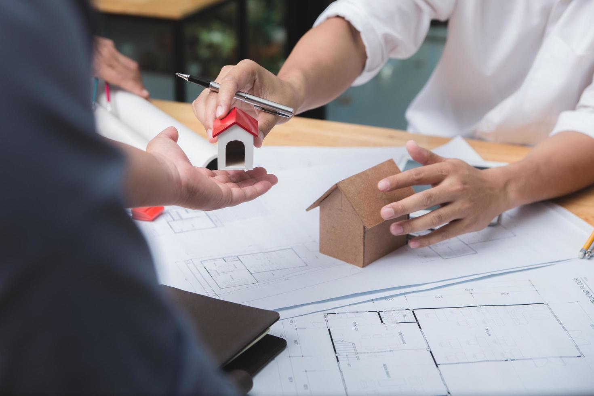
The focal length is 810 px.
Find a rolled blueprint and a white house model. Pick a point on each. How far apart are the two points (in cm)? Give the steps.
Rolled blueprint: at (156, 123), depth ≈ 114.3 cm
White house model: at (236, 140), depth ≈ 90.6 cm
Gap across the image ≈ 13.6 cm
Depth gap = 114.3 − 90.6 = 23.7 cm
Distance = √(gap across the image² + depth gap²) = √(13.6² + 23.7²) = 27.3 cm
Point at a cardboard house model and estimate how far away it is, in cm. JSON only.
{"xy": [359, 217], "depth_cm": 88.3}
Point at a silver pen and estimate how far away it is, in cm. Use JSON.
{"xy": [244, 97], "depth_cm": 91.8}
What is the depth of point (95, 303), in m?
0.528
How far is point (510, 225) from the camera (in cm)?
101.0
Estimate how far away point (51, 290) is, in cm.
51.6
